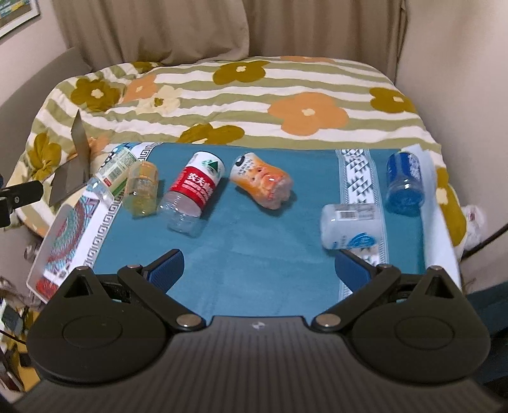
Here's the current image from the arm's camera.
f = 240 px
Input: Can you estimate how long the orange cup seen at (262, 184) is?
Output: 0.097 metres
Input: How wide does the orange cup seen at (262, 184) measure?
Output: 0.056 metres
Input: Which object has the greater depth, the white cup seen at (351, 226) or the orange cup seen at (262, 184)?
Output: The orange cup
